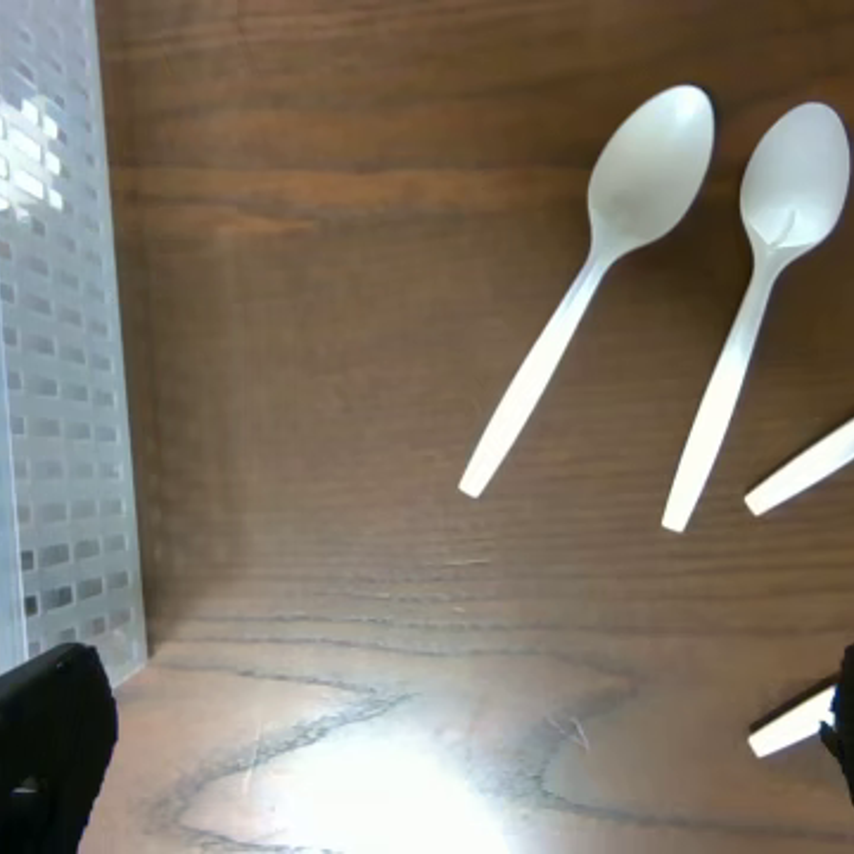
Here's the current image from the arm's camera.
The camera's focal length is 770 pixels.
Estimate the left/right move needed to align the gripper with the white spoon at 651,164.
69 millimeters right, roughly.
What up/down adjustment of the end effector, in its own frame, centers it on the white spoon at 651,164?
Nudge it 41 millimeters up.
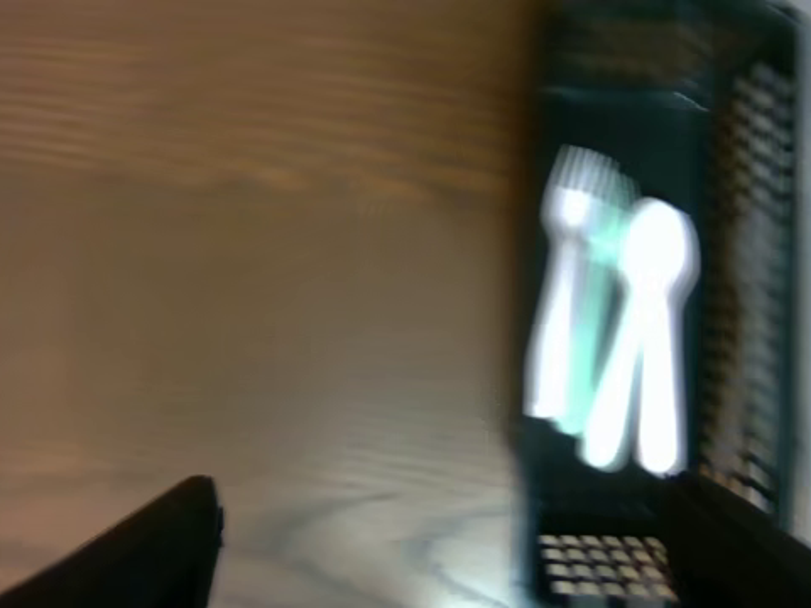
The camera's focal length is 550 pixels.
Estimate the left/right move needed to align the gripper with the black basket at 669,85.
128 millimeters right, roughly.
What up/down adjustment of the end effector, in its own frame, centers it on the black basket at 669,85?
Nudge it 46 millimeters up.
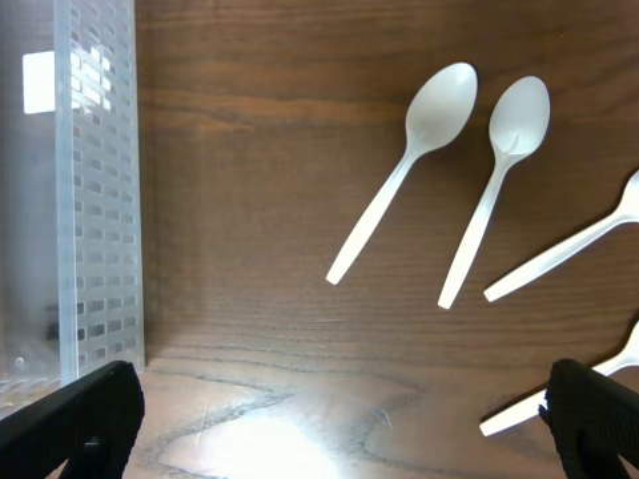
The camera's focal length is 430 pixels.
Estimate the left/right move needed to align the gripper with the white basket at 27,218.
218 millimeters left, roughly.
